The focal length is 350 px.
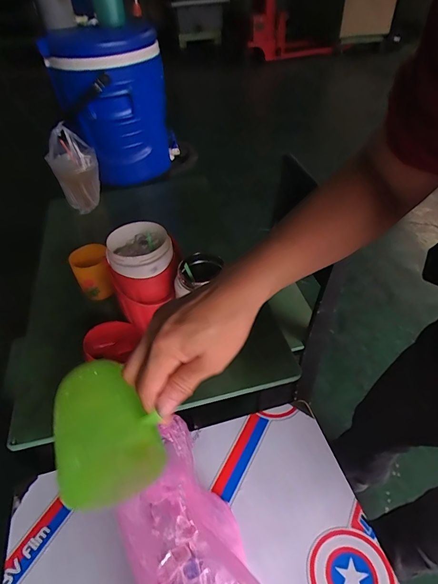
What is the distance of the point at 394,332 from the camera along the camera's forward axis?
1.543 meters

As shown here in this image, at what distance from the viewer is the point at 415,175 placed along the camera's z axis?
323 millimetres

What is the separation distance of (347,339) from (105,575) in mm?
1097

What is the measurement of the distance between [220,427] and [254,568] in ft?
0.654

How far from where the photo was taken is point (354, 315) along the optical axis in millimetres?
1360

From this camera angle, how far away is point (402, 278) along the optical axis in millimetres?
1507

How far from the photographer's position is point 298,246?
30.4 cm

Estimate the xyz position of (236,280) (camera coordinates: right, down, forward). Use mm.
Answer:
(13, -9, 271)

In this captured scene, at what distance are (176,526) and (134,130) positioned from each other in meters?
1.029

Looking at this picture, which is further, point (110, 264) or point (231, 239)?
point (231, 239)

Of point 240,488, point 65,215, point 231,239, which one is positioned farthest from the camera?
point 231,239

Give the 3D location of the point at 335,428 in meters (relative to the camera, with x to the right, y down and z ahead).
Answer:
(0.403, 0.472, 1.217)

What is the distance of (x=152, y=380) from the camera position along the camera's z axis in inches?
10.26

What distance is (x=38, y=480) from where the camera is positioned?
563 mm

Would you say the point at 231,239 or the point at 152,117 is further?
the point at 231,239

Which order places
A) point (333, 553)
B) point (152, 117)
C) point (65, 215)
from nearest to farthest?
point (333, 553) < point (65, 215) < point (152, 117)

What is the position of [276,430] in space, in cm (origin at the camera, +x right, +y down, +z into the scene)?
(10.1, 24.2, 61.5)

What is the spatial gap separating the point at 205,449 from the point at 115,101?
93.8 cm

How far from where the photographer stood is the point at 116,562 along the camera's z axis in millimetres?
481

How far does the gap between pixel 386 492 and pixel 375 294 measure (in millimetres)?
712

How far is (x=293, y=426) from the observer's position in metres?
0.620

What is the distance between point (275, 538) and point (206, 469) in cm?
13.6

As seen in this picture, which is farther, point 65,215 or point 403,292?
point 403,292
